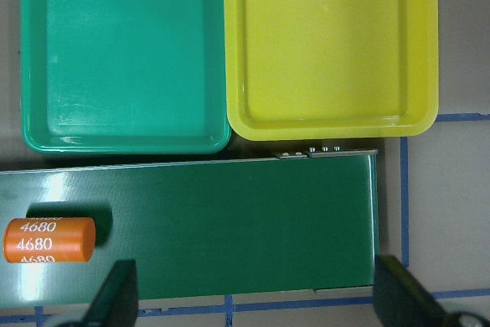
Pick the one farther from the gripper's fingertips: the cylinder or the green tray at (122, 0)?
green tray

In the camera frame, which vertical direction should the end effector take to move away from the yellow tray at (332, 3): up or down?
down

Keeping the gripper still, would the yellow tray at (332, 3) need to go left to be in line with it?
yes

